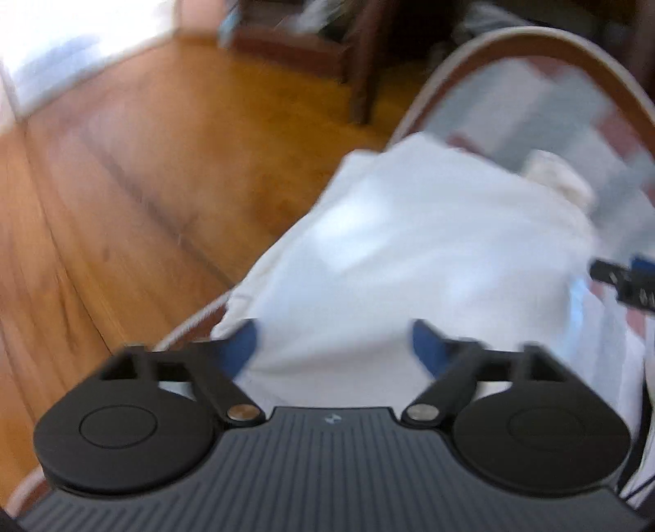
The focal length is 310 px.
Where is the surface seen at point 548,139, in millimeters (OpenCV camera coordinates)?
(244, -132, 259)

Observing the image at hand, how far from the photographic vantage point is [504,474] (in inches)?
1.56

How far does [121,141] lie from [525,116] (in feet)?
1.916

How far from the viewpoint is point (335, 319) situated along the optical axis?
0.635ft

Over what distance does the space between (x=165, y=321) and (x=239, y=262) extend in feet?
0.314

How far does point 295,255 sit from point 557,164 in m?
0.311

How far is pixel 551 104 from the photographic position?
0.228m

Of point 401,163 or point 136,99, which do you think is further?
point 136,99

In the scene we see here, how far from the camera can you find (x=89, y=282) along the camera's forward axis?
0.256 meters

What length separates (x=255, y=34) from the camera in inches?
20.97

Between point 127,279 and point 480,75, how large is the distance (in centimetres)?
44.0

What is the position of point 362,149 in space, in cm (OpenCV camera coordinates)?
(4.5, -15.9, 42.6)

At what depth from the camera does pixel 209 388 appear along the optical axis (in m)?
0.070

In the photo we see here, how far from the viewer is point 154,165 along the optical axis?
36.7 cm

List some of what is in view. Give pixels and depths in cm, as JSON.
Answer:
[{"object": "white fleece garment", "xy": [414, 254], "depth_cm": 21.9}, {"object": "checked rug", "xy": [532, 94], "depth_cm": 23.5}]

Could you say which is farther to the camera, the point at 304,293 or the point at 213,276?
the point at 213,276

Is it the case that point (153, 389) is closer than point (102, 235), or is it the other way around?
point (153, 389)

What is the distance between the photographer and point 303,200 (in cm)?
35.4
